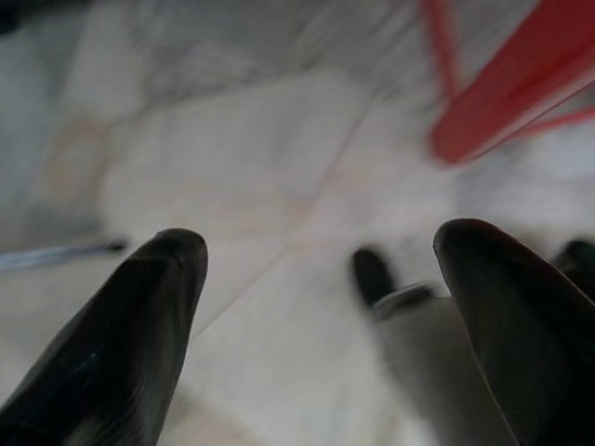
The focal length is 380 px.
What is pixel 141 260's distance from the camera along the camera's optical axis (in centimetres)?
7.6

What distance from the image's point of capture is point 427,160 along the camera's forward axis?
62.6 centimetres

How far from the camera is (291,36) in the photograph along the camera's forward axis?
0.646 meters

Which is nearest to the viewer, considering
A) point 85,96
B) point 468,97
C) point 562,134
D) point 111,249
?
point 468,97

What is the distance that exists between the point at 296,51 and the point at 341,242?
1.095 feet

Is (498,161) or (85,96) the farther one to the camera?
(85,96)

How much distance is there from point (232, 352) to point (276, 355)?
0.076 meters

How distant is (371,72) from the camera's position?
0.629 meters

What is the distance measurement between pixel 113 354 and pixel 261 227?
59.5 cm

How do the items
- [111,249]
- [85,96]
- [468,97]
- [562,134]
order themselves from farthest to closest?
[85,96] → [111,249] → [562,134] → [468,97]

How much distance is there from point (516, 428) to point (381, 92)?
62.1 centimetres

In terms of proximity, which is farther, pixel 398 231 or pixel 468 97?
pixel 398 231

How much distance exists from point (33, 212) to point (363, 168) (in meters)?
0.704

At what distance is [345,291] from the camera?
2.099 ft

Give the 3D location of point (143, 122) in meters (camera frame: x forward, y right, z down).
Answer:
(0.785, -0.326, -0.211)

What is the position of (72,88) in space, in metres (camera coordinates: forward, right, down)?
(0.848, -0.511, -0.304)

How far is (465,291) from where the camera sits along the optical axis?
8.8 centimetres

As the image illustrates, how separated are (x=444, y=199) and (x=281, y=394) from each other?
1.413 feet

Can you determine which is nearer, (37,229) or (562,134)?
(562,134)

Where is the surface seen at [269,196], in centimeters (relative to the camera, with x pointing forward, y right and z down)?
(64.9, -5.4, -4.7)

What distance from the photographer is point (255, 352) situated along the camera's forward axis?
654 mm

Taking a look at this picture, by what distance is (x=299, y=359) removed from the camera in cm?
64.7

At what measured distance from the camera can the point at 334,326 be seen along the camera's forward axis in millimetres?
642
